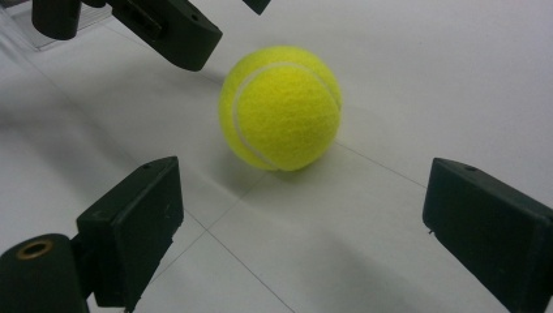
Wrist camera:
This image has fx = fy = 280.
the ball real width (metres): 0.060
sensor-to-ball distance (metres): 0.125
